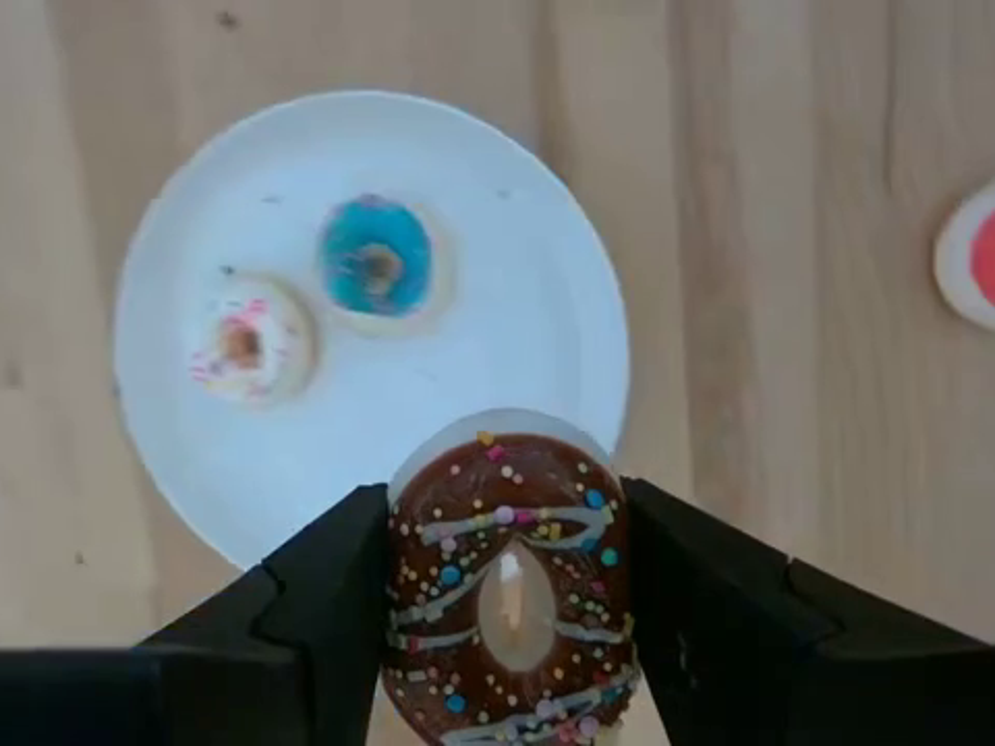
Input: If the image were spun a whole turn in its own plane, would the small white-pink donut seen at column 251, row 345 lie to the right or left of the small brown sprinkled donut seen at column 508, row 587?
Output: left
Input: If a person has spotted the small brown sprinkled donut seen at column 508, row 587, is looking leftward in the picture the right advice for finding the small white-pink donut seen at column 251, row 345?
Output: yes
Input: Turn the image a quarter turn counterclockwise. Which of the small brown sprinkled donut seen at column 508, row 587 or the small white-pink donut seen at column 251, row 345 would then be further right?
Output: the small brown sprinkled donut
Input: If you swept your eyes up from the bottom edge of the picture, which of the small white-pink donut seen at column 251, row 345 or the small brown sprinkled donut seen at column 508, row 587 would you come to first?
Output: the small brown sprinkled donut
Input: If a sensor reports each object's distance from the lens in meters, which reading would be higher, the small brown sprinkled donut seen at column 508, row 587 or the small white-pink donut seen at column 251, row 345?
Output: the small white-pink donut
